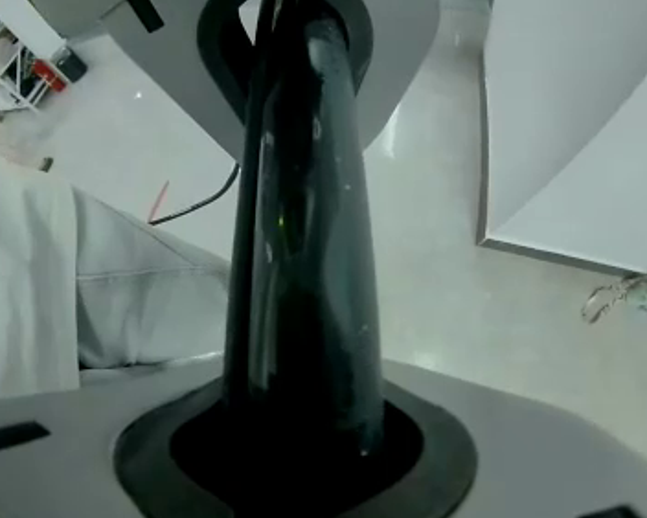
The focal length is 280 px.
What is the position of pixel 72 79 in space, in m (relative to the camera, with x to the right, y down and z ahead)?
(-2.514, -1.702, 1.791)

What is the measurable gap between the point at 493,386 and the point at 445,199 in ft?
2.369

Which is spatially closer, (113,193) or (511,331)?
(511,331)

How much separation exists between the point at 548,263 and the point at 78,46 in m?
3.775

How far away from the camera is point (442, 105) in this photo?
1156 mm

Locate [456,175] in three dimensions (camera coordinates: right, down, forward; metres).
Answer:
(0.562, -0.335, 1.074)

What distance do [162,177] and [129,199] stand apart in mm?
232

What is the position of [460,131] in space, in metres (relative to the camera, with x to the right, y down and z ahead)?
(0.632, -0.560, 1.114)

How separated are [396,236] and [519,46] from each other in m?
0.844

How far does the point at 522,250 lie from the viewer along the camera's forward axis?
3.094 feet

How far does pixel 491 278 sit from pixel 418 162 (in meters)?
0.551

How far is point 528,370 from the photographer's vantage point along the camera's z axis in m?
0.878

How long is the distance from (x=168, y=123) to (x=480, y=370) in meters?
1.949

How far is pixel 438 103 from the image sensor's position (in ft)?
3.806

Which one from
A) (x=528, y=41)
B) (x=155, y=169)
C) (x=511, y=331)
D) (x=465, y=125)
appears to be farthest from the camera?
(x=155, y=169)

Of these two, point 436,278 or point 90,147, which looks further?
point 90,147

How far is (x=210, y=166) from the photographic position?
49.31 inches

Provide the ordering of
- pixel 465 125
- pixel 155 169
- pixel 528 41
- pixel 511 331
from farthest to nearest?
1. pixel 155 169
2. pixel 465 125
3. pixel 511 331
4. pixel 528 41

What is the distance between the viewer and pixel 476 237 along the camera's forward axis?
1009mm

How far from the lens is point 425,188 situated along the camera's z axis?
42.57 inches

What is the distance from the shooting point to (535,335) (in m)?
0.899

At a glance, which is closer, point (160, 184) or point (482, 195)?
point (482, 195)

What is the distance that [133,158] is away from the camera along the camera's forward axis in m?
1.353
